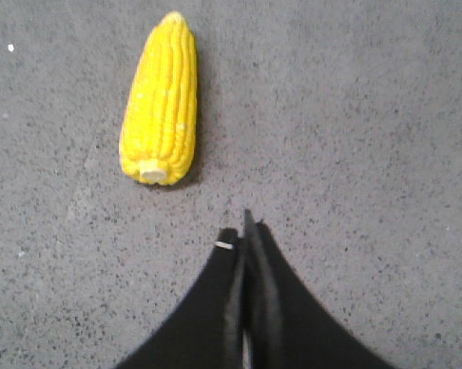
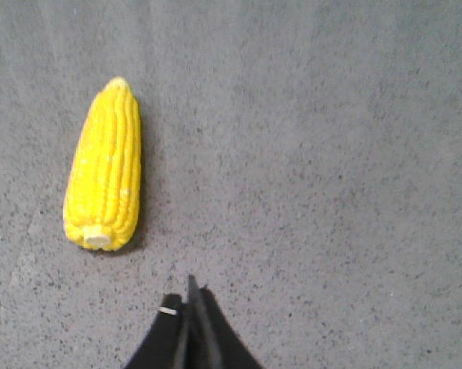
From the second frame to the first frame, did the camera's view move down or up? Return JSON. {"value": "down"}
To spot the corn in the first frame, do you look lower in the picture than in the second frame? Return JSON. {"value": "no"}
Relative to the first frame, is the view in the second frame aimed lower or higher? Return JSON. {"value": "higher"}
